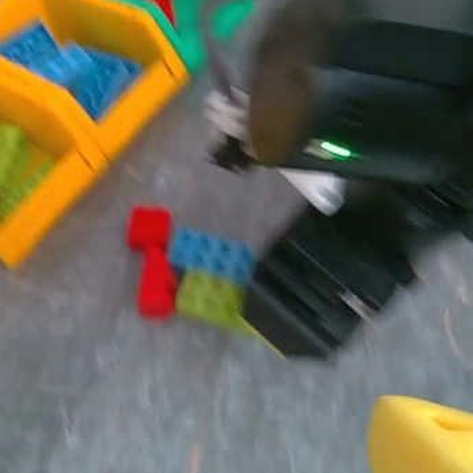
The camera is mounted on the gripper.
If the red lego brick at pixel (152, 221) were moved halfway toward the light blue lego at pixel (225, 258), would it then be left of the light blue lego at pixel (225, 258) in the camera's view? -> Yes
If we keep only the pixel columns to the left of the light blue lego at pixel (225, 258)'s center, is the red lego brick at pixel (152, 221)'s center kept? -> Yes
